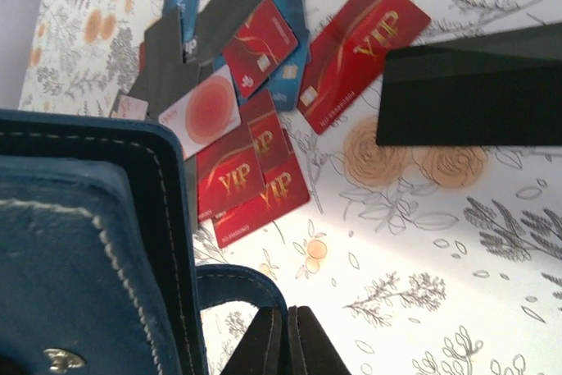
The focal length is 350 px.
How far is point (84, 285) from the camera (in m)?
0.057
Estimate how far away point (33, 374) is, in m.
0.085
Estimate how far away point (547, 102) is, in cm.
14.8
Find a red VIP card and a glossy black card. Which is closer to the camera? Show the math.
Red VIP card: pixel (228, 171), depth ≈ 25.6 cm
Glossy black card: pixel (479, 90), depth ≈ 16.4 cm
Compare the depths: 16.4 < 25.6
Closer to the camera: glossy black card
